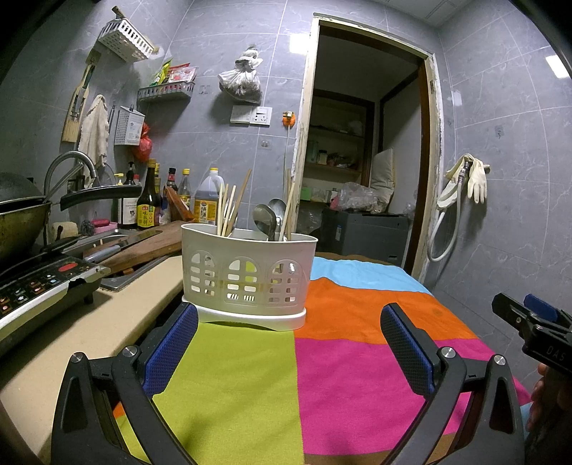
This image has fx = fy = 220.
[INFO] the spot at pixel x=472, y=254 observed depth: 74 cm
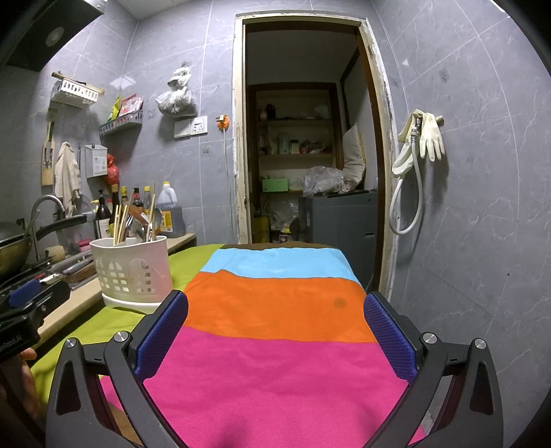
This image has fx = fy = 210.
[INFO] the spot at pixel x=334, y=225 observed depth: 129 cm
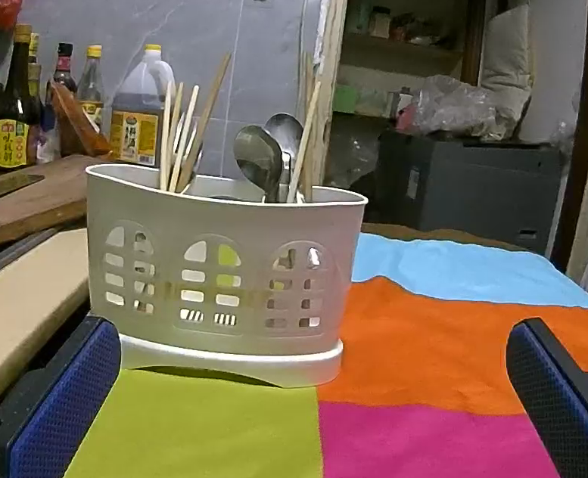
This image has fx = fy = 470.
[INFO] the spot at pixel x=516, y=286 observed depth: 51 cm
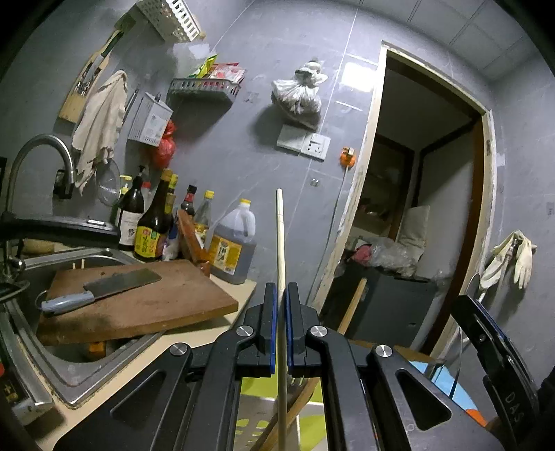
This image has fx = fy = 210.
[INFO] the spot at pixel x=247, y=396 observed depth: 11 cm
